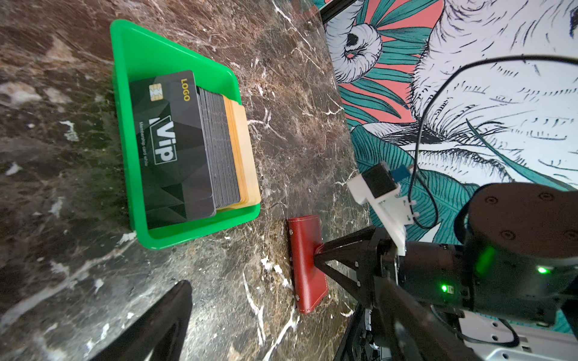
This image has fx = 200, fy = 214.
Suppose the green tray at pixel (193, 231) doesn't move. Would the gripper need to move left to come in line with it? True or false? True.
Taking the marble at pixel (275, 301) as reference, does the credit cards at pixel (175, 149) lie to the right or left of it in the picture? Left.
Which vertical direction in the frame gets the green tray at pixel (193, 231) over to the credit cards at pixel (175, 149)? Up.
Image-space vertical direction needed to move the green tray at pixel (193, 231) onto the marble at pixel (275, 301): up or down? Down.
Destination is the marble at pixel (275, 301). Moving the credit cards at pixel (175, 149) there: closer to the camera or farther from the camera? Farther.
